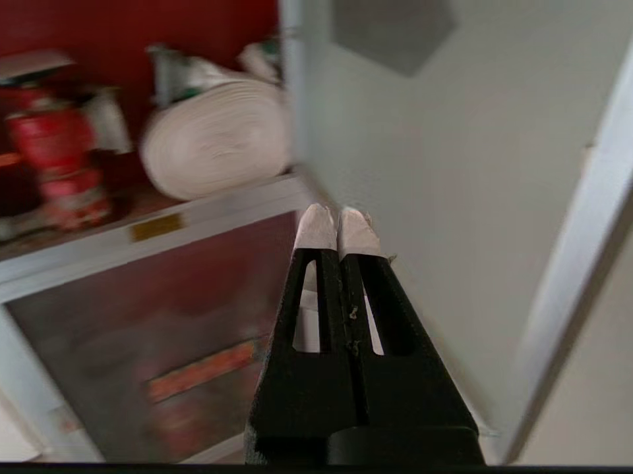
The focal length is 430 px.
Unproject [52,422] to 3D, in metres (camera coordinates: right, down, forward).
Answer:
(-0.550, 0.388, 0.856)

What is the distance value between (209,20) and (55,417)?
0.847m

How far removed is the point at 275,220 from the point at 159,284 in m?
0.261

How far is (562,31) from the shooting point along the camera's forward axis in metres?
0.274

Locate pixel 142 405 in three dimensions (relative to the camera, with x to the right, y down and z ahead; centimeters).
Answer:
(-40.2, 39.0, 96.3)

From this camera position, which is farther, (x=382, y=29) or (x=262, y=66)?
(x=262, y=66)

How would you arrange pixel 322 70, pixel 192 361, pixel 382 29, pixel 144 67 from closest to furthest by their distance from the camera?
pixel 382 29 < pixel 322 70 < pixel 144 67 < pixel 192 361

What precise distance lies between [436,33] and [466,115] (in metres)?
0.078

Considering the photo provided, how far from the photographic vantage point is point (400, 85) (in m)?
0.451

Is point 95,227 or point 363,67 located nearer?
point 363,67

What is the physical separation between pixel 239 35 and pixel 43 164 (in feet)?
1.374

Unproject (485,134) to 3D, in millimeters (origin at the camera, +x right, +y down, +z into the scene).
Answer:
(141, -85, 360)

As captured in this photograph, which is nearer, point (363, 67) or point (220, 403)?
point (363, 67)

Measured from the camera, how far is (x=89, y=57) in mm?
707

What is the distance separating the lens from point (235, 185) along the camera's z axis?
2.633 feet

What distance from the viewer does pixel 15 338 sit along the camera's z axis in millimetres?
727

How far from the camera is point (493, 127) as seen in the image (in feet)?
1.148

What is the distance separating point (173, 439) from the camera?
3.544 ft

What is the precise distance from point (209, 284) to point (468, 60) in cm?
67.1

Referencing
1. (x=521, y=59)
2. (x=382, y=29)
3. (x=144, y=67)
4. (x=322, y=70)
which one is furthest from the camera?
(x=144, y=67)

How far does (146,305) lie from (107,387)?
22.5 centimetres

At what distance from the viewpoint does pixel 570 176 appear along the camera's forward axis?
30.3cm

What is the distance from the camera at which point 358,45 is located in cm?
50.2
